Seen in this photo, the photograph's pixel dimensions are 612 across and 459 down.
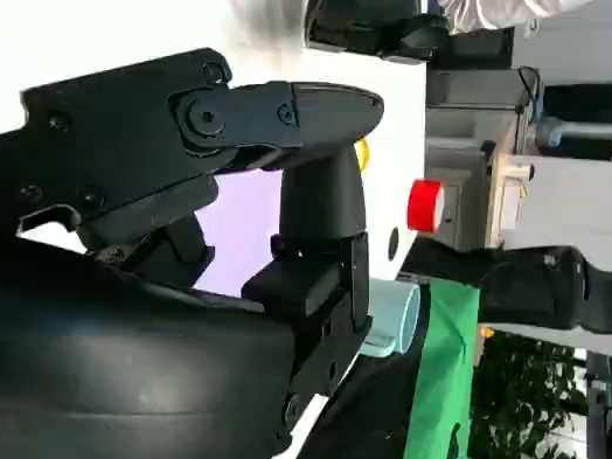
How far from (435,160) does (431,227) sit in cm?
150.8

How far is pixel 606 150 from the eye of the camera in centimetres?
226.3

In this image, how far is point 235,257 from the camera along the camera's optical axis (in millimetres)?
344

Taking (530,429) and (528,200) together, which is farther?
(530,429)

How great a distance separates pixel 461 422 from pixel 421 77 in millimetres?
948

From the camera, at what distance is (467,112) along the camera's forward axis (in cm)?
234.9

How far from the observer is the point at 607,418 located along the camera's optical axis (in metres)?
4.25

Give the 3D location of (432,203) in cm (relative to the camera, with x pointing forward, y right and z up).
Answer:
(79.3, 21.8, 4.4)

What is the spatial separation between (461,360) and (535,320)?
43.9 cm

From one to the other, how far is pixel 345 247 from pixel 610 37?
9.329 feet

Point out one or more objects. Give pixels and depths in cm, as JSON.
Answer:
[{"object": "plate", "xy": [243, 237], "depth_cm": 35.0}]

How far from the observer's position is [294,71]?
1.259 feet

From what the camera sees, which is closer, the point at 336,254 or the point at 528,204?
the point at 336,254

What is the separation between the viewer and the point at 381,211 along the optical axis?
26.51 inches

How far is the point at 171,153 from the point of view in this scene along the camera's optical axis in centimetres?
7.6

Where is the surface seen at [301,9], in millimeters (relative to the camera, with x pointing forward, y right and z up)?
(375, -3, 181)

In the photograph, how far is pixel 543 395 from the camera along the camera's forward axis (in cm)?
425.4

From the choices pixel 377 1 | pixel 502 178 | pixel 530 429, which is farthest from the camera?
pixel 530 429
